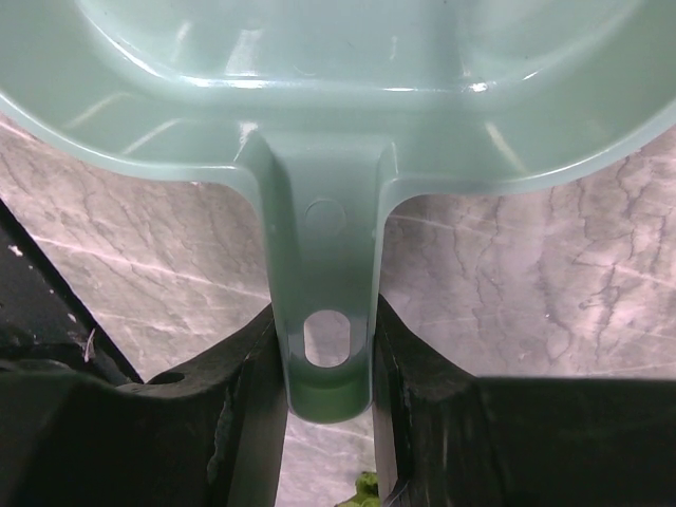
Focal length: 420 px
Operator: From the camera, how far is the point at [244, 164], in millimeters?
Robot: 85 mm.
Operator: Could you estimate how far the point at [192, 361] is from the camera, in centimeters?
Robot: 8.7 cm.
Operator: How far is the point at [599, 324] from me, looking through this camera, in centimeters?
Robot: 14.6 cm.
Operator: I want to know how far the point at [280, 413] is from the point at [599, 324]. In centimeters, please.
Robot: 11.4 cm.
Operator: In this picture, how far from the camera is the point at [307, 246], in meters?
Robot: 0.102 m.
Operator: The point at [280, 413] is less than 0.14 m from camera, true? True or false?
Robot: True.
